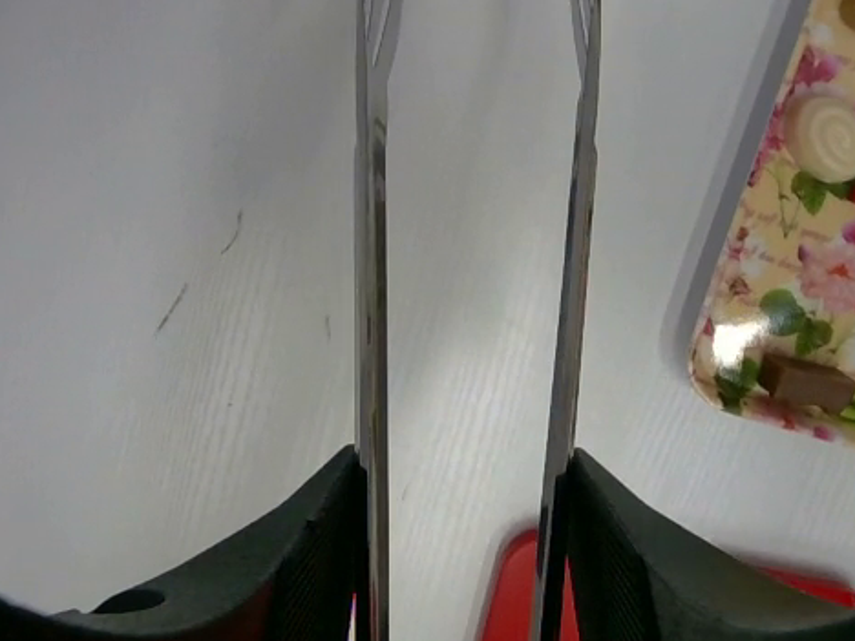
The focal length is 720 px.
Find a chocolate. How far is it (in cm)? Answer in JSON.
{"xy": [802, 384], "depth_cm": 29.8}
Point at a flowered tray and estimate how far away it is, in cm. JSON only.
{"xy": [819, 280], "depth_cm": 30.5}
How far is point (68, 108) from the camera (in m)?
0.278
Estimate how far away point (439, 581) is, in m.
0.335
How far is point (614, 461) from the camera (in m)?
0.323
